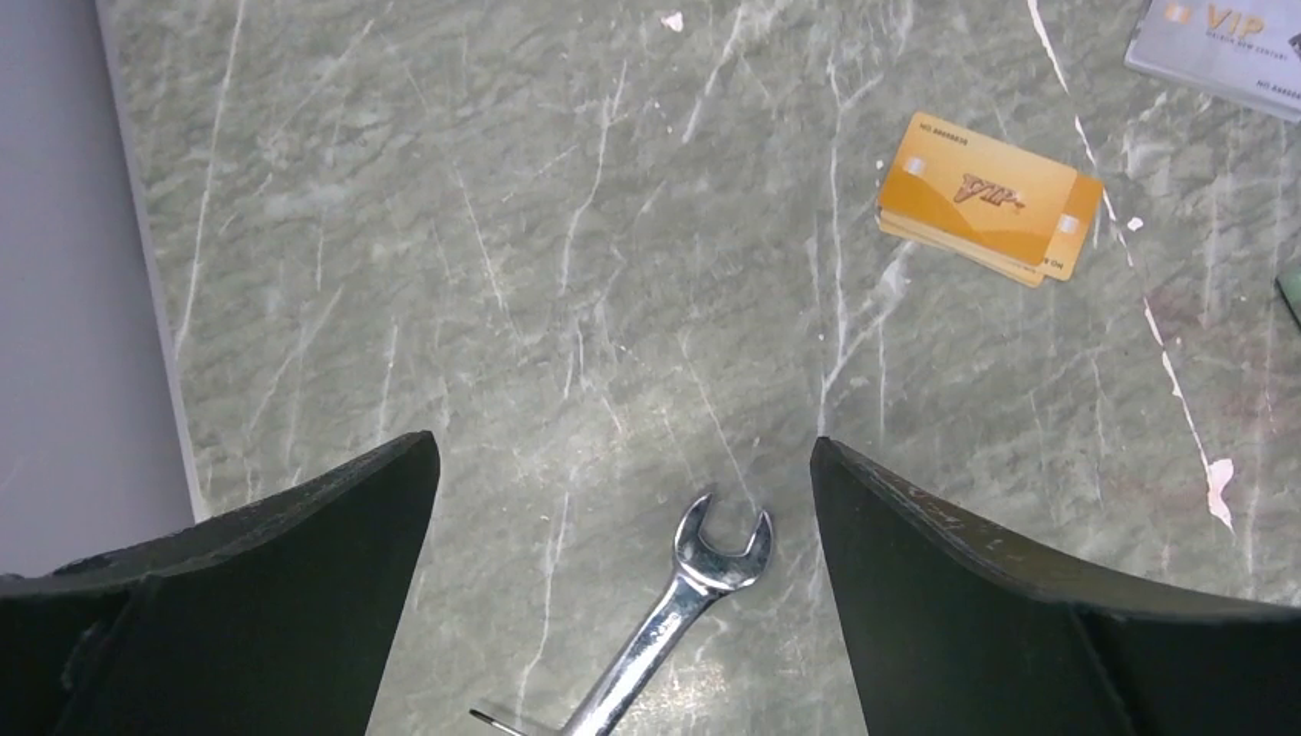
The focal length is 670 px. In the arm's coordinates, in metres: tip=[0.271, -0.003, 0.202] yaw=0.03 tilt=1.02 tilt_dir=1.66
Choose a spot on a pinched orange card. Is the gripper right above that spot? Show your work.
Pinched orange card: pixel (1010, 200)
Going straight down, the gripper lands at: (676, 456)
Offset right in the picture ≈ 0.168 m
Offset up in the picture ≈ 0.128 m
Picture right, in the arm's axes = (cos(yaw), sin(yaw)) = (cos(0.03), sin(0.03)) = (1.000, 0.030)
Picture up, in the arm's axes = (-sin(yaw), cos(yaw)) = (-0.030, 1.000)
Move = offset right × picture right + offset up × picture up = 0.168 × (1.000, 0.030) + 0.128 × (-0.030, 1.000) = (0.164, 0.133) m
Goal = tip + move = (0.271, -0.003) + (0.164, 0.133) = (0.435, 0.130) m
Length of the move = √(0.164² + 0.133²) = 0.211 m
Lined up (within 0.02 m)? 0.211 ≥ 0.02, so no
